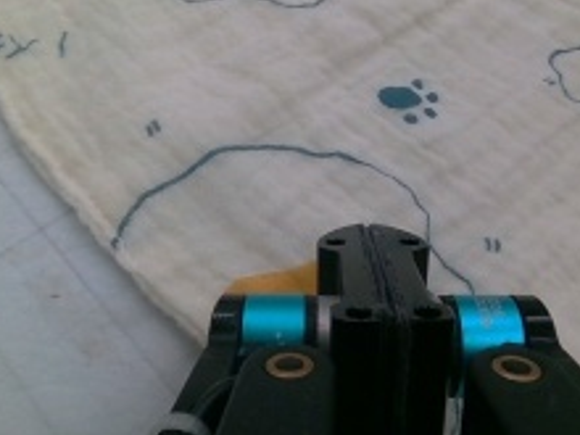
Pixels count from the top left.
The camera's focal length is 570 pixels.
- measured depth of the point at (43, 75): 15.2 centimeters
- estimated depth of the point at (351, 367): 7.7 centimeters
- range to the point at (22, 212): 12.9 centimeters
